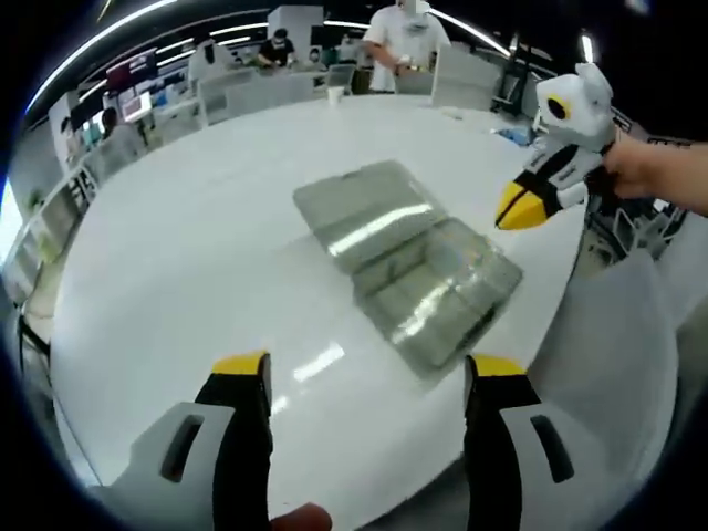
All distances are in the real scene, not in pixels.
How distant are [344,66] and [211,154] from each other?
8.479ft

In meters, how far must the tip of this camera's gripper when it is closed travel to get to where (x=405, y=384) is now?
0.103

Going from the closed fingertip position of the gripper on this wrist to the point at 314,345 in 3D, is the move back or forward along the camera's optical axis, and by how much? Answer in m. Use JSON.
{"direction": "forward", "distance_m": 0.089}

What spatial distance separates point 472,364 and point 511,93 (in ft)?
7.435

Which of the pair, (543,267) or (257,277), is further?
(543,267)

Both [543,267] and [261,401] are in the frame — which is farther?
[543,267]

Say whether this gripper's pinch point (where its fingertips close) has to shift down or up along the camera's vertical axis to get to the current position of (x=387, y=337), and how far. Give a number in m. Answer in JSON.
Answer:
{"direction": "down", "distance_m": 0.028}

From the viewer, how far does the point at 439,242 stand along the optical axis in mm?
249

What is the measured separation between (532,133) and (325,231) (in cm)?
125.9

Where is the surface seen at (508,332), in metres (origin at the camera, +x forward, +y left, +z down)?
(0.228, -0.170, 0.088)

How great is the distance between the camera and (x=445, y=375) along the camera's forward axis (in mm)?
198

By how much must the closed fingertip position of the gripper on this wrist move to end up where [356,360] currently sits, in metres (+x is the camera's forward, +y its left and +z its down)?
(0.082, 0.004, 0.045)

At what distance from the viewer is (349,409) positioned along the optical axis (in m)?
0.175

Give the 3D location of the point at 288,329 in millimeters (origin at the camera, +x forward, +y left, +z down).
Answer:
(222, 76, 72)

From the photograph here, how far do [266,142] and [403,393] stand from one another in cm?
64.4

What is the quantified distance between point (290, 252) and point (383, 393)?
199 mm

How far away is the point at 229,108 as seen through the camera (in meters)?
0.767

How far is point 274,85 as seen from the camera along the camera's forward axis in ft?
2.724

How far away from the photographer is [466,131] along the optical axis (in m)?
0.747

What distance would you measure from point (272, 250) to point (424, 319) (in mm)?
203

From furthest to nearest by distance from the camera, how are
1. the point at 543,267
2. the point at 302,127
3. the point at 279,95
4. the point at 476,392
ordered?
the point at 279,95, the point at 302,127, the point at 543,267, the point at 476,392

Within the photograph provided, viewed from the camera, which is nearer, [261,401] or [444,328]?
[261,401]

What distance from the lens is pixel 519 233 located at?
34.9 centimetres

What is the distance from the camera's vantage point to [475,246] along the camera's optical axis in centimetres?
26.7

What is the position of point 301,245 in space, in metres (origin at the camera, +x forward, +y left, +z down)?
(0.300, 0.081, -0.017)

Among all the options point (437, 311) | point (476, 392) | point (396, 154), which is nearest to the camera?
point (476, 392)

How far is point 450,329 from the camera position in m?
0.229
